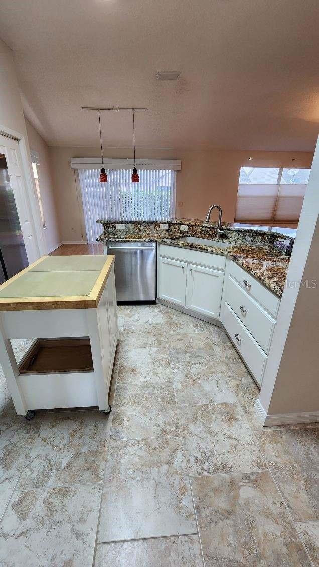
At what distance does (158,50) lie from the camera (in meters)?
2.56

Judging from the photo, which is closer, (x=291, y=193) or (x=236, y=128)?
(x=236, y=128)

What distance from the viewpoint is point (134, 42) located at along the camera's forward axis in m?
2.44

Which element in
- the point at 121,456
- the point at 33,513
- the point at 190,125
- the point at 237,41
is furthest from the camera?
the point at 190,125

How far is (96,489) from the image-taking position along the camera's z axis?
3.61 feet

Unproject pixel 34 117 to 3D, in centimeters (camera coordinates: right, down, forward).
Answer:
(-242, -322, 444)

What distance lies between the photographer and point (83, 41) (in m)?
2.44

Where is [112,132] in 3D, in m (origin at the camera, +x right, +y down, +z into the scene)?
(-1.07, -3.39, 5.16)

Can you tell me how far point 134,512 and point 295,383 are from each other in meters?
1.06

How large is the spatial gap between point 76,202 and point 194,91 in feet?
13.5

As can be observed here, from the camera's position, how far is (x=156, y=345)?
2154 millimetres

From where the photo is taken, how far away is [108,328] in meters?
1.62

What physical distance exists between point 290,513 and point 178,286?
1.97 metres

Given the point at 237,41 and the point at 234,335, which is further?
the point at 237,41

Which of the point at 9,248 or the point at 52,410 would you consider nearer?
the point at 52,410

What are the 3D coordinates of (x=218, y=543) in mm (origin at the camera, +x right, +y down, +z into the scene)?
(241, 1064, 938)

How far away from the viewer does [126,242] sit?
2.67 m

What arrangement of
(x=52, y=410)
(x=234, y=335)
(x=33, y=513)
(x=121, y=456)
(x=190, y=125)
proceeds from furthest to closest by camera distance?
(x=190, y=125) > (x=234, y=335) > (x=52, y=410) > (x=121, y=456) > (x=33, y=513)

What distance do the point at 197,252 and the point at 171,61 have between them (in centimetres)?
240

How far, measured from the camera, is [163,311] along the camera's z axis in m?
2.81

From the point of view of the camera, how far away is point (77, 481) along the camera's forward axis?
1135mm

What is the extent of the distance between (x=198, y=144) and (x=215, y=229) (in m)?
4.11

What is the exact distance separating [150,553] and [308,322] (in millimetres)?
1226
